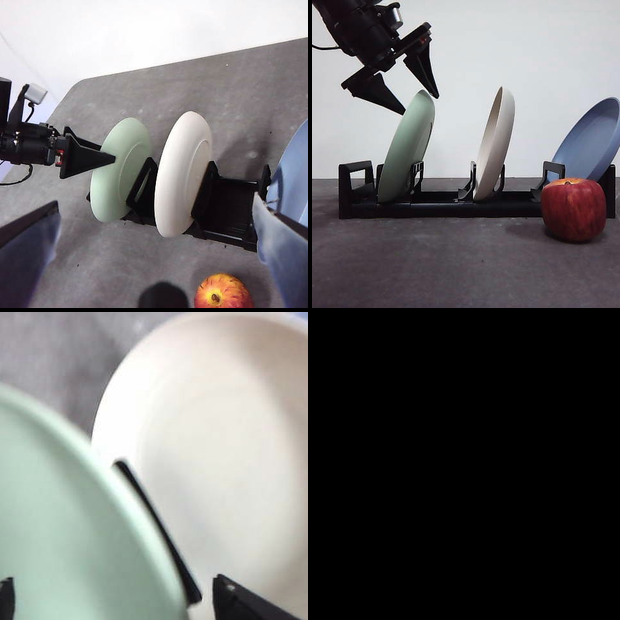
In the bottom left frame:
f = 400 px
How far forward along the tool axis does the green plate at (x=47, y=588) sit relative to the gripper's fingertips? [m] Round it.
0.06 metres.

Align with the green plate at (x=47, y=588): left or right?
Left.

